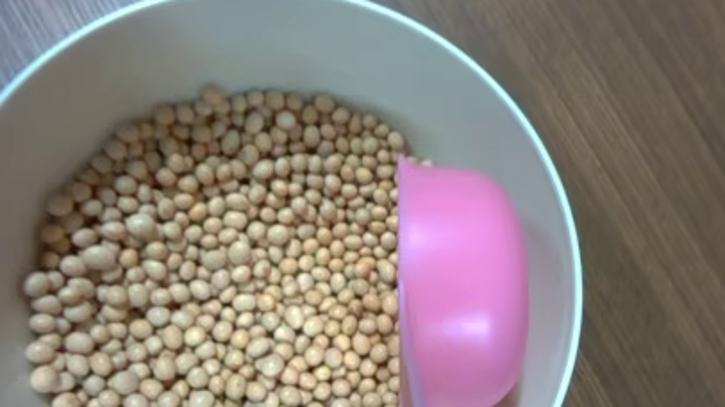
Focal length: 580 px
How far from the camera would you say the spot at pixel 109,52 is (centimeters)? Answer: Approx. 17.2 centimeters.
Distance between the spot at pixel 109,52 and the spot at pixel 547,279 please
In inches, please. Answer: Approx. 5.6 inches.
